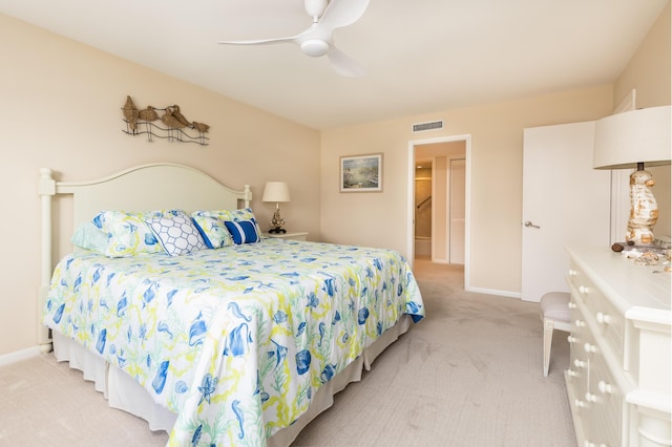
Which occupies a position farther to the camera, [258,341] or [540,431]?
[540,431]

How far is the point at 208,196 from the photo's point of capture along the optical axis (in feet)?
11.0

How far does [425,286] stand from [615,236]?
2118mm

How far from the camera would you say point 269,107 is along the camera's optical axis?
159 inches

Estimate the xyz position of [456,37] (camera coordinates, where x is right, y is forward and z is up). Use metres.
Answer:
(0.91, 2.38, 1.41)

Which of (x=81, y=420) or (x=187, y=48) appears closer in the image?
(x=81, y=420)

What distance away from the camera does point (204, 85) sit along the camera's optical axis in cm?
332

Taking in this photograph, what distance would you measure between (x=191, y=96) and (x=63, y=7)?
4.08ft

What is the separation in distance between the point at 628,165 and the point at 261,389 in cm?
206

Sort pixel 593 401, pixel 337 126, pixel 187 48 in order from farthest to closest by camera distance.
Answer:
pixel 337 126, pixel 187 48, pixel 593 401

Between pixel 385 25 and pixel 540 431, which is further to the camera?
pixel 385 25

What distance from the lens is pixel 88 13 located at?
2.13 m

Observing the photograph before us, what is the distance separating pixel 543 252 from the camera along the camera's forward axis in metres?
3.53

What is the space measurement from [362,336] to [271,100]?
299 centimetres

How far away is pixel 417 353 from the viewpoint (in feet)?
7.79

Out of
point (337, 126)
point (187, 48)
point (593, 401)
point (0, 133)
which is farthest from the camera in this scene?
point (337, 126)

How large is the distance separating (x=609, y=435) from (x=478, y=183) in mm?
3423

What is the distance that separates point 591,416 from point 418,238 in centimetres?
624

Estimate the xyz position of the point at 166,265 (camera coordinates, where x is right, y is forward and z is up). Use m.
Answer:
(-1.03, 1.92, -0.26)

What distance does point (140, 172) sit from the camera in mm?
2795

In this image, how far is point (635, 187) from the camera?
1.49 m

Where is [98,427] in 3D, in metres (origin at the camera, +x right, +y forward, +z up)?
(-1.17, 1.55, -1.01)

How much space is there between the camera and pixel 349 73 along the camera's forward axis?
7.38 ft
